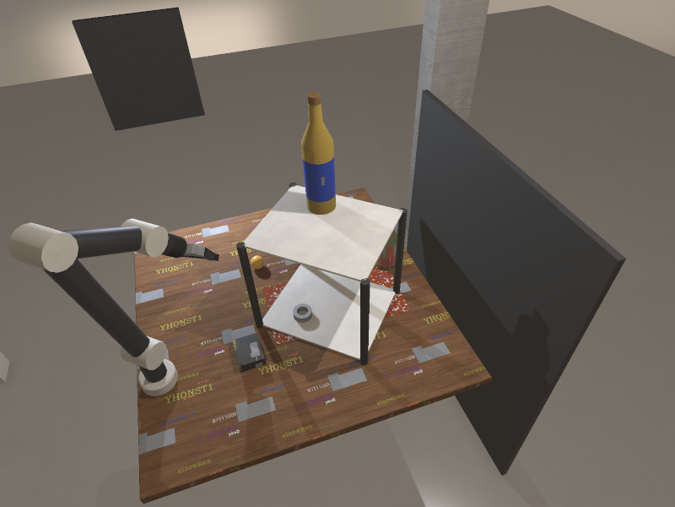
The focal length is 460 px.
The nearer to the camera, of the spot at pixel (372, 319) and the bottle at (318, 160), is the bottle at (318, 160).
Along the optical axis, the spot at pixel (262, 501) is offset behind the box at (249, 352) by 0.51m.
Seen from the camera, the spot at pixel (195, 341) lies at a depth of 1.27m.
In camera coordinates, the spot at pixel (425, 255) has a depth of 1.93m.
